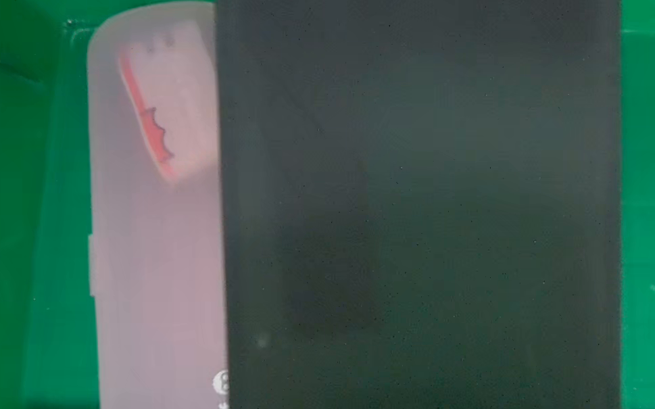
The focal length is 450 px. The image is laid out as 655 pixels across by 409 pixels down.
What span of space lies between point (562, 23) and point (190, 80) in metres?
0.197

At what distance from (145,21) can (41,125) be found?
0.222ft

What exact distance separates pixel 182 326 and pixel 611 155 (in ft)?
0.656

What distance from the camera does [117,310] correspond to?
0.231 metres

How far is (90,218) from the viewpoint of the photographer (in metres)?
0.248

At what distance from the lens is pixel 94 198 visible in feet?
0.792

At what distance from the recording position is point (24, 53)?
245 millimetres

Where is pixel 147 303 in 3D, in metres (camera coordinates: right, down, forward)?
(-0.078, 0.042, 0.228)

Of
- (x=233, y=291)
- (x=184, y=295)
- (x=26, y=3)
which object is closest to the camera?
(x=233, y=291)

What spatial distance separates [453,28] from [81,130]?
232 mm

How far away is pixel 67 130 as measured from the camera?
25.7cm

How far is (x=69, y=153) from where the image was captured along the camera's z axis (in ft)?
0.838

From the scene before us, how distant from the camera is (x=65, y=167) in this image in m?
0.255

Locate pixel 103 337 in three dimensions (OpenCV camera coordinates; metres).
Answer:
(-0.097, 0.056, 0.232)

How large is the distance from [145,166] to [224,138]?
176 millimetres

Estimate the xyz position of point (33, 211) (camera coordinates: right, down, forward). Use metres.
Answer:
(-0.133, 0.004, 0.249)

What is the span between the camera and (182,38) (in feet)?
0.779

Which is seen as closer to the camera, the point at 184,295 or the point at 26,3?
the point at 184,295

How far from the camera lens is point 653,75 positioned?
0.193 m

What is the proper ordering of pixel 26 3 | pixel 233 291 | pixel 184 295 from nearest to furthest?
pixel 233 291
pixel 184 295
pixel 26 3

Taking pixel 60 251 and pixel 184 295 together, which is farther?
pixel 60 251

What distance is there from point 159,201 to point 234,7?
0.173 m

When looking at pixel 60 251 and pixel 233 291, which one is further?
pixel 60 251
